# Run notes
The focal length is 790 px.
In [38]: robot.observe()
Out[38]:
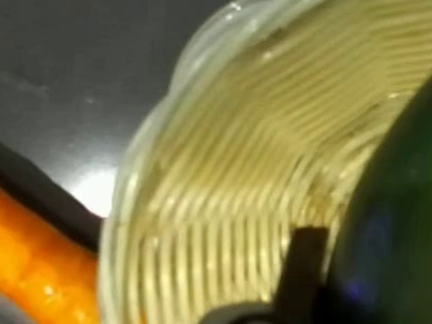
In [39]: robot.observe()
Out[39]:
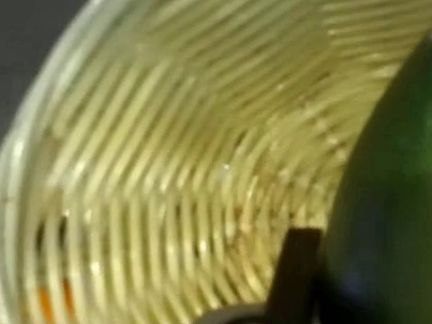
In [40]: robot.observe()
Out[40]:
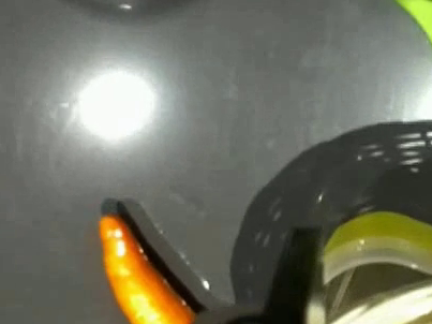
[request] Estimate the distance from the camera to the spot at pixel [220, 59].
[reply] 14.1 inches
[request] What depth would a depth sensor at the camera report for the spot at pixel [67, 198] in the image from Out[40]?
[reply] 15.5 inches
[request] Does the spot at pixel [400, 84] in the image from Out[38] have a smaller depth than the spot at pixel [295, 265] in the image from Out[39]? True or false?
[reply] False
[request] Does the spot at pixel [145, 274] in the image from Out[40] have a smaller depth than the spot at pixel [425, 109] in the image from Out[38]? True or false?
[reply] False
